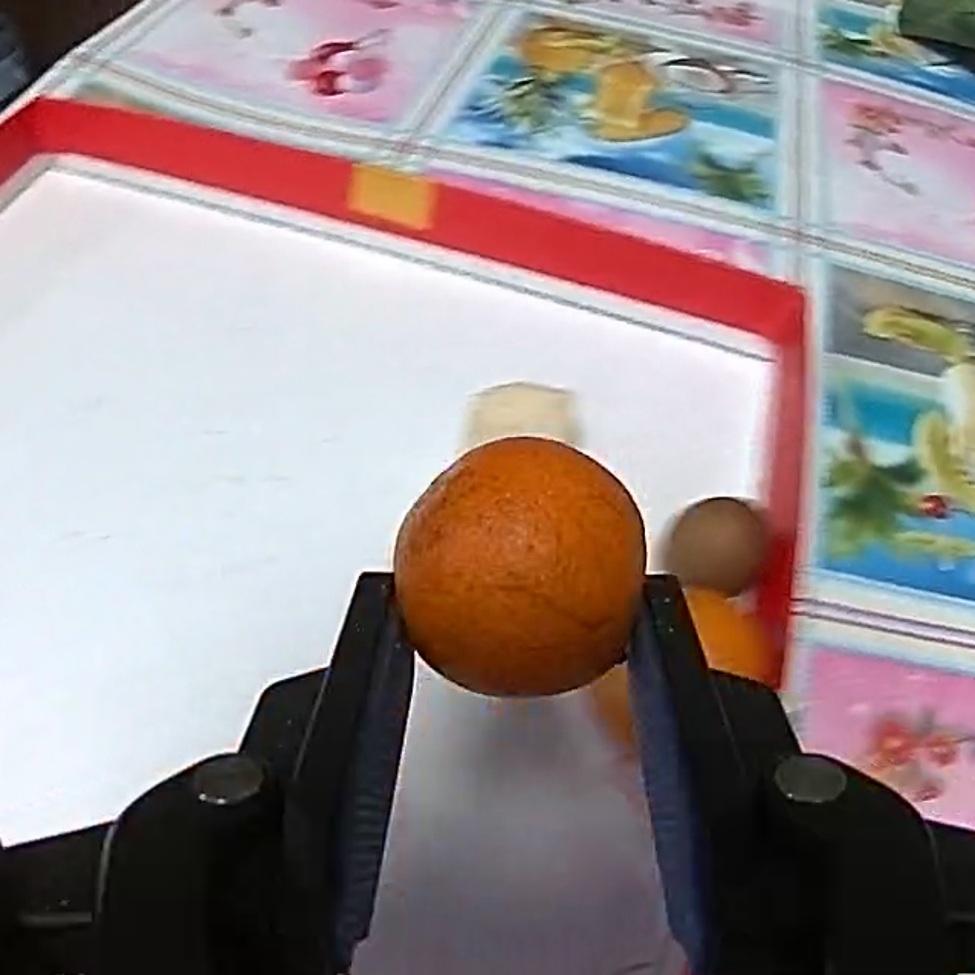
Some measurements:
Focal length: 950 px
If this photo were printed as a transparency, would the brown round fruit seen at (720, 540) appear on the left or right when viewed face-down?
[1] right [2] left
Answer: 2
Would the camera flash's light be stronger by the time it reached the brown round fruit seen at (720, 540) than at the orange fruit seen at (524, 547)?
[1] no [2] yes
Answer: 1
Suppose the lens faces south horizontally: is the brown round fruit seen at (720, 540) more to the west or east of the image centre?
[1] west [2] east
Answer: 1
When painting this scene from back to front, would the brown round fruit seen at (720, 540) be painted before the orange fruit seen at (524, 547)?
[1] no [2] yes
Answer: 2
